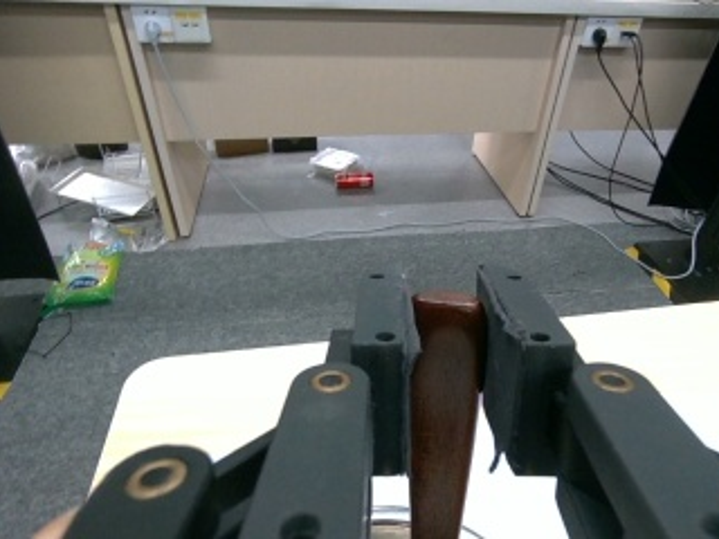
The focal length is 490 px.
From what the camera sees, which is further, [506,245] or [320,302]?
[506,245]

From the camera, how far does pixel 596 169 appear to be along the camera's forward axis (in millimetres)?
2040

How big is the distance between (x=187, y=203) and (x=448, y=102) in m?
0.900

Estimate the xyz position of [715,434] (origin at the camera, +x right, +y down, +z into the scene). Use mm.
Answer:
(221, 103, 282)

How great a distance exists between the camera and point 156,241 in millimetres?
1602

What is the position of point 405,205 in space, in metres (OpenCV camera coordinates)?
(0.175, -0.238, 1.806)

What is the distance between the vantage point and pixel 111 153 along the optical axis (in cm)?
192.1

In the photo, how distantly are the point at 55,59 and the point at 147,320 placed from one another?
68.2cm

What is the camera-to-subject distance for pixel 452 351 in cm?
9.4

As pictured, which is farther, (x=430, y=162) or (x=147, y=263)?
(x=430, y=162)

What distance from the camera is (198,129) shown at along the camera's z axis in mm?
1424

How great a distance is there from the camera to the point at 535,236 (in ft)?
5.367

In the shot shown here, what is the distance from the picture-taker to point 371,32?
129.8 cm

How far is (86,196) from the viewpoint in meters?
1.697

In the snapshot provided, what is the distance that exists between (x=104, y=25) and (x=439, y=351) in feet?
4.671

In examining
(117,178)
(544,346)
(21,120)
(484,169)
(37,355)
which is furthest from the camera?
(484,169)

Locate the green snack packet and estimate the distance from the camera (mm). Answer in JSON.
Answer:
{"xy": [84, 275], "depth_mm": 1422}

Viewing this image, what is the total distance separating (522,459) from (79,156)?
226.7 cm
